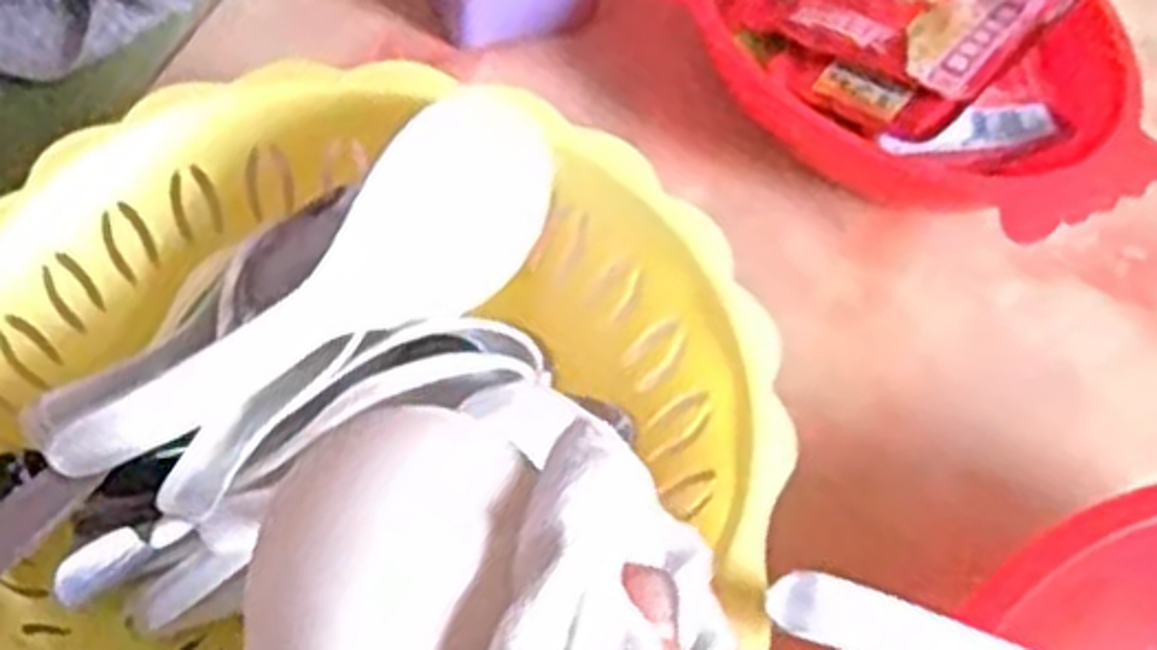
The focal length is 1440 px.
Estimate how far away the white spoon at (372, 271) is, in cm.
43.3
